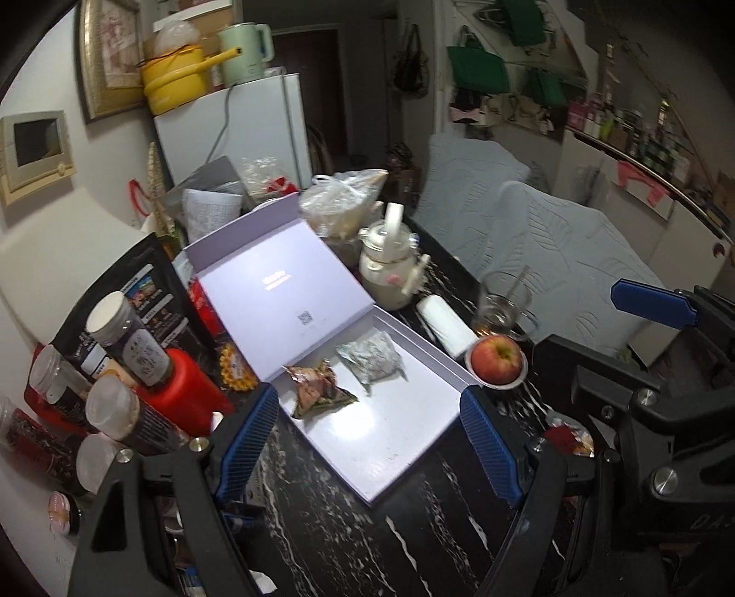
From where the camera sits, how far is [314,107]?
3.014m

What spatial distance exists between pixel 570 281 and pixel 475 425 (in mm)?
553

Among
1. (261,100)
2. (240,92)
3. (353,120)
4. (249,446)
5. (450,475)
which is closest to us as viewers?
(249,446)

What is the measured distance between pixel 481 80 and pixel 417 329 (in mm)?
1794

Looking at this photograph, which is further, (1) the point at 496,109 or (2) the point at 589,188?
(1) the point at 496,109

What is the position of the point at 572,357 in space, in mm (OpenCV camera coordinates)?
(68, 15, 74)

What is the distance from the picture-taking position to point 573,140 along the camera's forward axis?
1.072 m

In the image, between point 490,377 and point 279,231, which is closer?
point 490,377

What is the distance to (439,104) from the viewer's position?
1.498 m

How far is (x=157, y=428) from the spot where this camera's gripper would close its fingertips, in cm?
25.0

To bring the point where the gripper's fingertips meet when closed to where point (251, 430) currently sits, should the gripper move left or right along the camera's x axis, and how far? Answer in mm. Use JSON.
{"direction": "left", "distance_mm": 39}

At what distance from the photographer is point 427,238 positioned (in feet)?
2.338

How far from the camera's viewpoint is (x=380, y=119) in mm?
2705

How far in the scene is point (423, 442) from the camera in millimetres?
365

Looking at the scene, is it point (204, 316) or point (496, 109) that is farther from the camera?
point (496, 109)

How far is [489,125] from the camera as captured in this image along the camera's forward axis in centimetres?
163.1

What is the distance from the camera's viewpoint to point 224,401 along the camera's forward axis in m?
0.380

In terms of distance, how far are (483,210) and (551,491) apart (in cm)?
88.0

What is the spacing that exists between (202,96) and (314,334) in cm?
88.7

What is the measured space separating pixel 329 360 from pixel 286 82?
90.8 cm

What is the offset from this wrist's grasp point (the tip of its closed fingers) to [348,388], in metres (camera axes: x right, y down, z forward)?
(-0.028, 0.087, 0.301)

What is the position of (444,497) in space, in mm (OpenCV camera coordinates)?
(105, 250, 310)

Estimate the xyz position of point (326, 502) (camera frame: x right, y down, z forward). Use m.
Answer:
(-0.053, 0.258, 0.315)

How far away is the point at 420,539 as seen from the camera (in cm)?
27.1

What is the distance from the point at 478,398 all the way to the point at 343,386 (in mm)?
353

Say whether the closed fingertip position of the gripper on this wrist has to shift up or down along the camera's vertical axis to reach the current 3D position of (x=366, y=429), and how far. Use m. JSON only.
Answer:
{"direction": "down", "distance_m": 0.137}

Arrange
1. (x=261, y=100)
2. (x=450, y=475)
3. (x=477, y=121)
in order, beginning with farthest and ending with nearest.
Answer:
(x=477, y=121) > (x=261, y=100) > (x=450, y=475)
